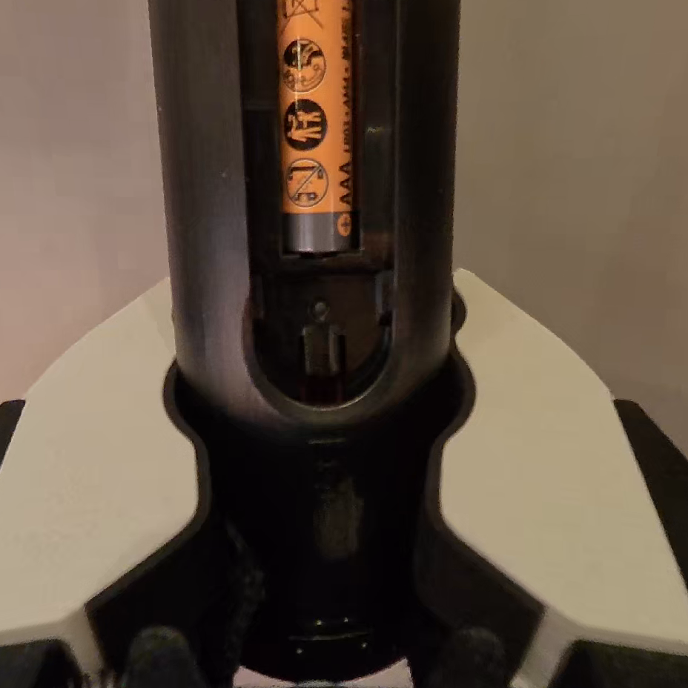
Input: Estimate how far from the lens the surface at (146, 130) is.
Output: 16.6cm
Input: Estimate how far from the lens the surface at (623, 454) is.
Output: 8.3cm
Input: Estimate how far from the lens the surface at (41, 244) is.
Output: 17.5cm
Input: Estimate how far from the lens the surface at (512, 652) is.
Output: 6.8cm
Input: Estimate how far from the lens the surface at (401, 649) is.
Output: 9.9cm
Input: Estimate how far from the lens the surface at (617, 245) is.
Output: 18.0cm
